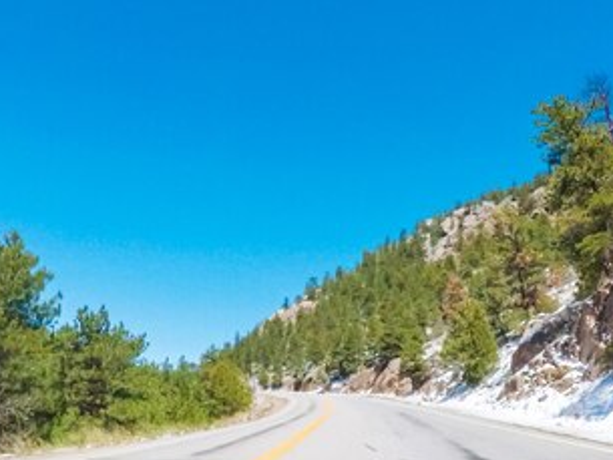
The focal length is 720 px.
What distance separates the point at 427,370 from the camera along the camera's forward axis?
7764 cm

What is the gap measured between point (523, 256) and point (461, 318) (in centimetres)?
737

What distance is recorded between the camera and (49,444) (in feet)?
71.6

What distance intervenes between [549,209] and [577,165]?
298 cm

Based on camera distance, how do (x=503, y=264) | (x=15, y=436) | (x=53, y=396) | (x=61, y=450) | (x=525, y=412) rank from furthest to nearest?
(x=503, y=264) > (x=525, y=412) > (x=53, y=396) > (x=15, y=436) > (x=61, y=450)

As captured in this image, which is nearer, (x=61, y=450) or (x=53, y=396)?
(x=61, y=450)

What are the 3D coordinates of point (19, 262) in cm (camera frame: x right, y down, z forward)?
(-1176, 133, 3118)

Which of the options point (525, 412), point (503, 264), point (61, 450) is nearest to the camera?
point (61, 450)

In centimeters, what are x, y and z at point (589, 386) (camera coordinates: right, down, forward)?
(1230, 680, 2989)

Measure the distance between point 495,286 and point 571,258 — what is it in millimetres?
27019

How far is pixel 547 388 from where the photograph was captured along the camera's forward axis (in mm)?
35232

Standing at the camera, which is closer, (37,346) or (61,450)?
(61,450)

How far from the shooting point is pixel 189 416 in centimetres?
3939

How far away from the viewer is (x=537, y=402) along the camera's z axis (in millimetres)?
34781

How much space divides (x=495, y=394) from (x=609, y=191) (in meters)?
18.7

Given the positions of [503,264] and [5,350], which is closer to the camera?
[5,350]

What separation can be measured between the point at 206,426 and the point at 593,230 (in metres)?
21.3

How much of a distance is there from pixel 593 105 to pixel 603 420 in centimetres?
1682

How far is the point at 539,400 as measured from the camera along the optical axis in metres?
34.7

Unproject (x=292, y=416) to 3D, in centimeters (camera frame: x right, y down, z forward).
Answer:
(-63, 979, 3788)

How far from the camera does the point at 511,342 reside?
195 ft

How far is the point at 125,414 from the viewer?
3206 cm

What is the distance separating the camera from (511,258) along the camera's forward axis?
2184 inches
